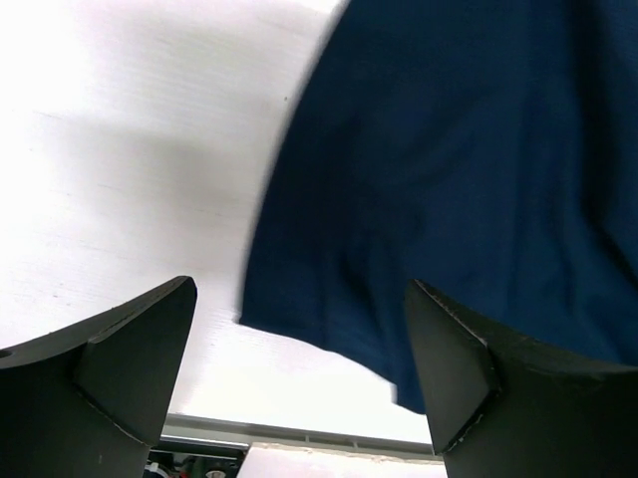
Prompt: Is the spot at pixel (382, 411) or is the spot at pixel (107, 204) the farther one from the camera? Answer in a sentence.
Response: Of the spot at pixel (382, 411) and the spot at pixel (107, 204), the more distant from the viewpoint is the spot at pixel (382, 411).

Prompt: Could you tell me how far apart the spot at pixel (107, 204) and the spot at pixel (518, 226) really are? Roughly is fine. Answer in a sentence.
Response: Taking depth into account, the spot at pixel (107, 204) and the spot at pixel (518, 226) are 9 inches apart.

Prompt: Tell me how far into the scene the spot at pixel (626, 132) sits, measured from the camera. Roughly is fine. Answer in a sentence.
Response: Along the camera's viewing axis, the spot at pixel (626, 132) is 7 inches out.

